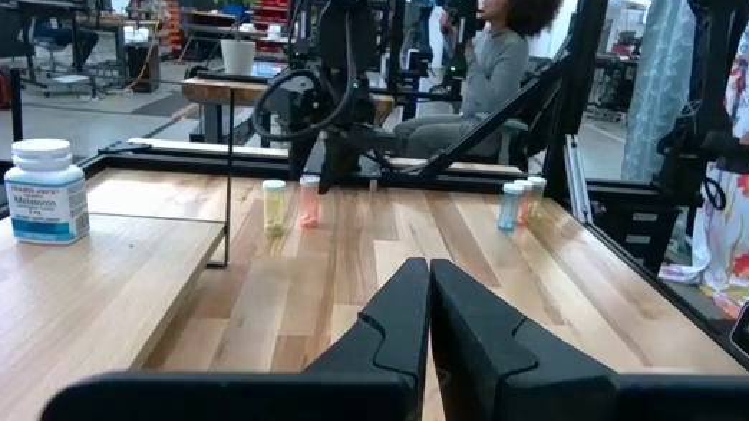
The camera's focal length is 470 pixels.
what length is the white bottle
I'd say 92 mm.
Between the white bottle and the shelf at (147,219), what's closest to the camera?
The closer one is the white bottle.
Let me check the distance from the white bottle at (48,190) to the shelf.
100 mm
